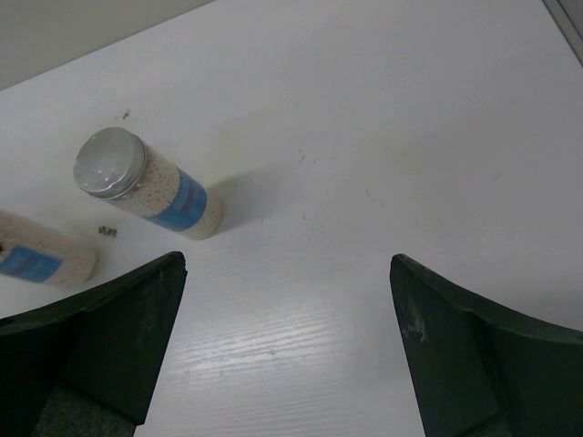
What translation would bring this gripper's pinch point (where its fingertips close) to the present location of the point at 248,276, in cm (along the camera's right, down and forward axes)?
(-4.8, 4.4, 22.6)

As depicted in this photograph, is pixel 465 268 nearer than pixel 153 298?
No

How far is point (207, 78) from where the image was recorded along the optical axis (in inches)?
18.73

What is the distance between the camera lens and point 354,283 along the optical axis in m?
0.344

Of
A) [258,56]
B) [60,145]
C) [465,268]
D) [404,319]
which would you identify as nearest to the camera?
[404,319]

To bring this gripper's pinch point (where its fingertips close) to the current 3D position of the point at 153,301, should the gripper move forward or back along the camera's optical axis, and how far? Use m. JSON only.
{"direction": "back", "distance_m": 0.028}

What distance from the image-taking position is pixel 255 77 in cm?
45.5

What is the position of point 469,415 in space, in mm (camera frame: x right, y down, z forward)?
(37, 44, 77)

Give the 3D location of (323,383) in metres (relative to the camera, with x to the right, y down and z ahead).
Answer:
(0.022, 0.153, 0.324)

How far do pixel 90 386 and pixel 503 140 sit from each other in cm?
38.0

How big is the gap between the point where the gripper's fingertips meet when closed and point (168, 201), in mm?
202

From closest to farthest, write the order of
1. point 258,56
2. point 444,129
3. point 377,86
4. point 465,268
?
1. point 465,268
2. point 444,129
3. point 377,86
4. point 258,56

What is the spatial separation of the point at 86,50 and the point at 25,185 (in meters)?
0.230

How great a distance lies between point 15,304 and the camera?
447 mm

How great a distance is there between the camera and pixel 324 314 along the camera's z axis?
1.124ft

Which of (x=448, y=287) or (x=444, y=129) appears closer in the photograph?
(x=448, y=287)

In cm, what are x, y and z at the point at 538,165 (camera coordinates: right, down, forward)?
(22.4, -4.8, 33.2)

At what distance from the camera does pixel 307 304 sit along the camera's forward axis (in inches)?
13.78

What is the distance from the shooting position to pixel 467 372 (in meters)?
0.078

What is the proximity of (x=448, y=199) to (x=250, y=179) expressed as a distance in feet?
0.698

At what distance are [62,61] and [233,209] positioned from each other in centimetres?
42.1

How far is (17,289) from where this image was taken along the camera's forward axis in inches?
17.82

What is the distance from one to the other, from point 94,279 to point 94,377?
0.393 m

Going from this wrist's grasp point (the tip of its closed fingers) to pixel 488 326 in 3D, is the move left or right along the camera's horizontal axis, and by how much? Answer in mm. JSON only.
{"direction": "right", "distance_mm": 45}

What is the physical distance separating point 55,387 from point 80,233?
44.3 cm

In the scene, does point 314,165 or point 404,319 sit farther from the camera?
point 314,165

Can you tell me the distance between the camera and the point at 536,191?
1.068 feet
